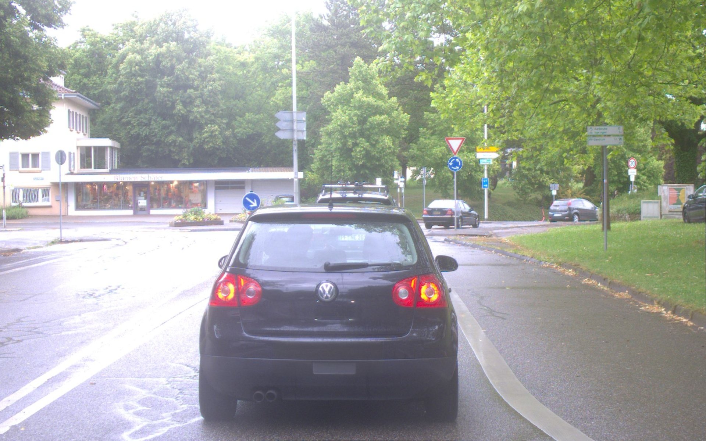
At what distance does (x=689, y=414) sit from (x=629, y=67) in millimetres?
26011

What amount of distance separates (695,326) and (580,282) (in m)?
7.66

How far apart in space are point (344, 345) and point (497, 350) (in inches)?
214

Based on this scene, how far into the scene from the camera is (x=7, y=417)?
29.0ft

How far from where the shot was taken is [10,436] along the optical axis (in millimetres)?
8059

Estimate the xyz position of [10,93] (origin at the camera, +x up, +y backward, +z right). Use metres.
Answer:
(3.81, -39.34, -10.61)

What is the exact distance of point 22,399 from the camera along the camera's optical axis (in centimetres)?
952

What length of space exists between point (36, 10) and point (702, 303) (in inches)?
991

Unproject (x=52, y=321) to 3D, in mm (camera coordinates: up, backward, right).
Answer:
(-1309, -15829, -3749)

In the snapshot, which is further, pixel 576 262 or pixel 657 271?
pixel 576 262

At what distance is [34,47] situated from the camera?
36.9 m

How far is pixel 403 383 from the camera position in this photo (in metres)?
7.71

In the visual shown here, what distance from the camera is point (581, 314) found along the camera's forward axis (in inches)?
676

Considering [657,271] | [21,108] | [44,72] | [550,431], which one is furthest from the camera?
[21,108]

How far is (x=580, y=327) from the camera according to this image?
15.5m

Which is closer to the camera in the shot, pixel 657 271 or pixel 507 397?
pixel 507 397

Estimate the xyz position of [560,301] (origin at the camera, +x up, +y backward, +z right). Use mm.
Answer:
(-1296, -19122, 3189)

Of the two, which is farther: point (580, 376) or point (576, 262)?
point (576, 262)

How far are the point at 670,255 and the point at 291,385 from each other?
19.7m

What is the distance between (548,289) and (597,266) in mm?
4509

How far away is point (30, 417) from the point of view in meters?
8.69

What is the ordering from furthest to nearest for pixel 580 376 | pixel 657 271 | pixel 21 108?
pixel 21 108, pixel 657 271, pixel 580 376

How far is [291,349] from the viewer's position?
304 inches
